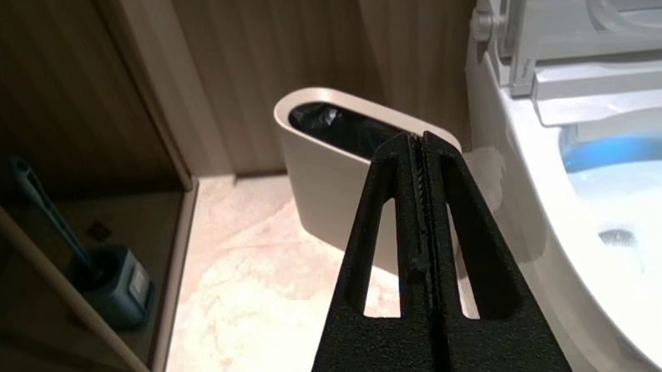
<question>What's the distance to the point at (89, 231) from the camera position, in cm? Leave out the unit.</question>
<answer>122.2</answer>
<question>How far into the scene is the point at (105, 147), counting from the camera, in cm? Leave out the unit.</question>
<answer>119.3</answer>
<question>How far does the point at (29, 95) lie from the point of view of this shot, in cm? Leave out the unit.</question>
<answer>107.6</answer>
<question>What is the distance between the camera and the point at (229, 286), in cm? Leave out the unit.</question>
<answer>108.6</answer>
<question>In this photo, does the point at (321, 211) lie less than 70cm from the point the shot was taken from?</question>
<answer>no</answer>
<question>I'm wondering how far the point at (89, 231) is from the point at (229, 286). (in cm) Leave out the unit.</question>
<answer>36.7</answer>
